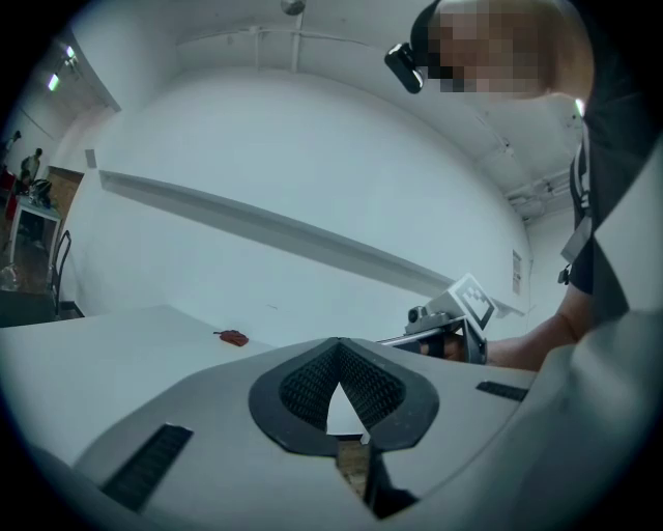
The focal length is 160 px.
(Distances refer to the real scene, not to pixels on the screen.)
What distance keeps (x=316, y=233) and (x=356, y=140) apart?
632mm

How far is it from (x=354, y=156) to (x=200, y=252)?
1.020m

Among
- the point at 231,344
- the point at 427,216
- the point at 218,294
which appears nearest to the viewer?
the point at 231,344

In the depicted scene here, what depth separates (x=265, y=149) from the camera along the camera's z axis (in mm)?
703

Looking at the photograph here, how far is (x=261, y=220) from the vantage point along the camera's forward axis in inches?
30.07

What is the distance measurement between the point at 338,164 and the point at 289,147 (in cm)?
28.6

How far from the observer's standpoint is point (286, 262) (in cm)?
77.4

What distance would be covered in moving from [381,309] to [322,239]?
516 mm

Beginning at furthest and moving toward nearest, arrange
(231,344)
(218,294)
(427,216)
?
1. (427,216)
2. (218,294)
3. (231,344)

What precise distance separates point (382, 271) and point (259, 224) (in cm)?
71.4

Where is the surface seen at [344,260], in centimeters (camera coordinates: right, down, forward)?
(6.4, -1.7, 81.7)

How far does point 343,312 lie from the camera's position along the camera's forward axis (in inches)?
32.17

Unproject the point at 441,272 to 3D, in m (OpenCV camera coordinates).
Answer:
(0.711, 0.053, 0.894)

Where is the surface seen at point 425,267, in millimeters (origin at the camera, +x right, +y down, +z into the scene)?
(552, 18, 848)

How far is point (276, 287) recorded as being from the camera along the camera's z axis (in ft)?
2.507

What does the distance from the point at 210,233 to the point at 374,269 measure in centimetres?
93.2

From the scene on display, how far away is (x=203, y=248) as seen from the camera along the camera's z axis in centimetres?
71.7

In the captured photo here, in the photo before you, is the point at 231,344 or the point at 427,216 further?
the point at 427,216

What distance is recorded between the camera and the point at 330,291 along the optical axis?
80.7 centimetres

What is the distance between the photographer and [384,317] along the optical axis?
0.856 metres

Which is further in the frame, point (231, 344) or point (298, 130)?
point (298, 130)

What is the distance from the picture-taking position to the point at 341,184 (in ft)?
2.519
